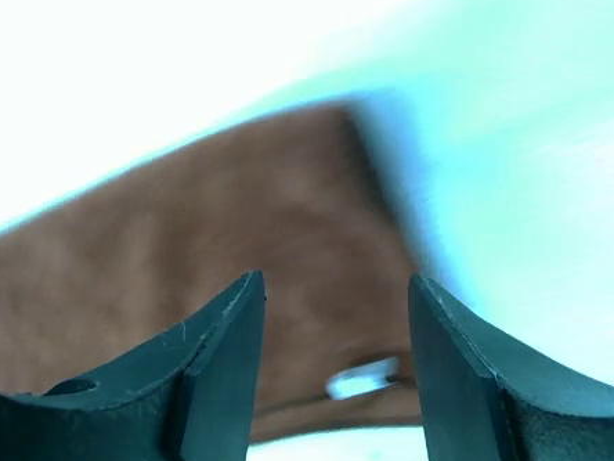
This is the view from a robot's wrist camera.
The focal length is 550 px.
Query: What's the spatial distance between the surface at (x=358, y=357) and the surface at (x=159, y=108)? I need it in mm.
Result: 137
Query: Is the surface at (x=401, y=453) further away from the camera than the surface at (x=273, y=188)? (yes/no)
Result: Yes.
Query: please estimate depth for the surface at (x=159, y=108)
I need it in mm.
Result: 221
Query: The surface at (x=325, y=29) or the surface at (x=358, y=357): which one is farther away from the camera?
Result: surface at (x=358, y=357)
